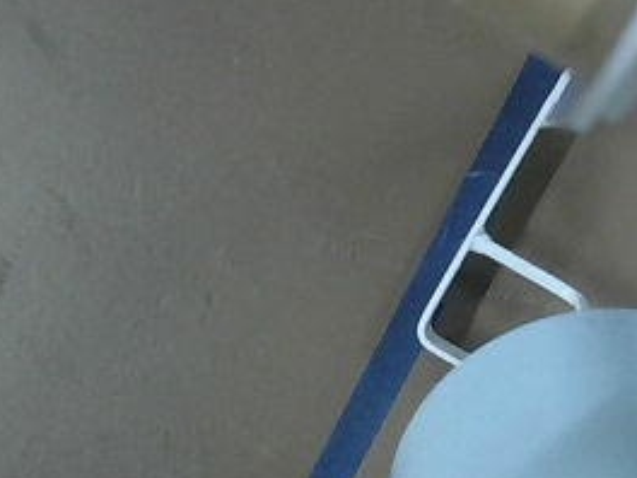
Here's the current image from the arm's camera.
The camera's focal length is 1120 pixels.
camera to the surface at x=435, y=305 distance pls
Measure in m. Reply in plain English. Answer: Roughly 0.267 m.
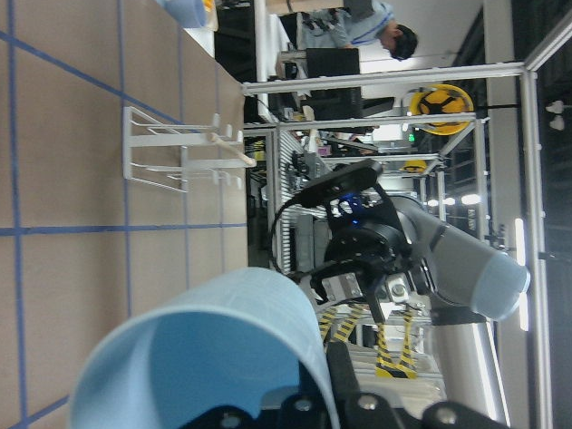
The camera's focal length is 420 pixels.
camera to the surface at x=74, y=74 distance pls
Measure in m. Reply in plain English. Answer: Roughly 0.637 m.
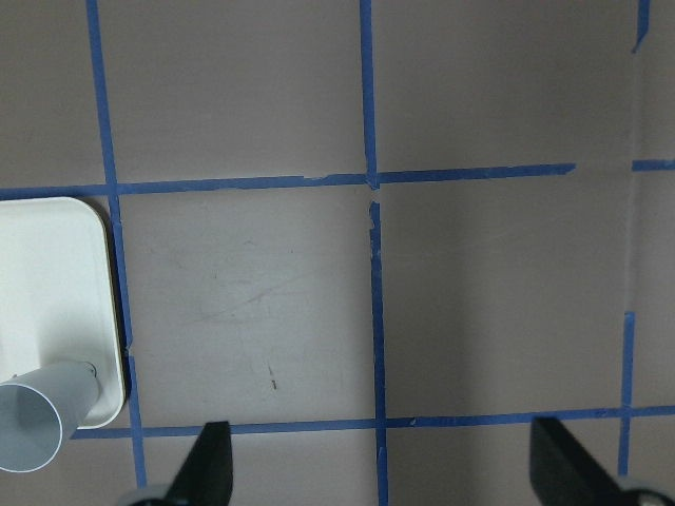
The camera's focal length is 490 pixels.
camera to the surface at x=199, y=488 distance pls
Measure in m. Reply in plain English. Answer: Roughly 0.114 m.
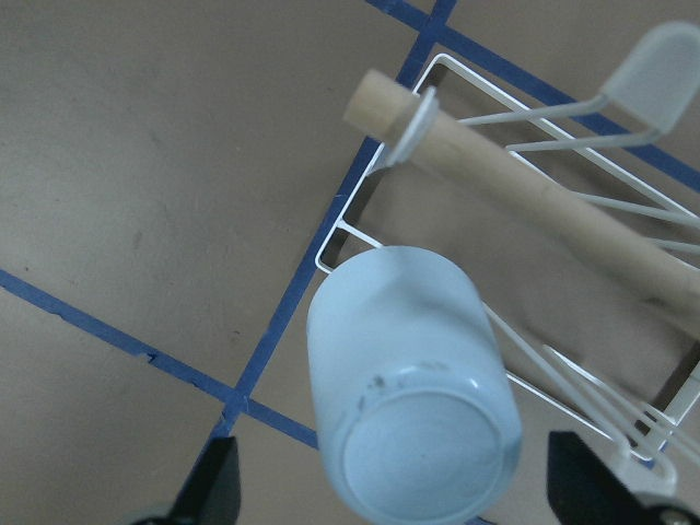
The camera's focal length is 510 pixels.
camera to the surface at x=381, y=47 distance pls
Measure in m. Reply in plain English. Answer: Roughly 0.278 m.
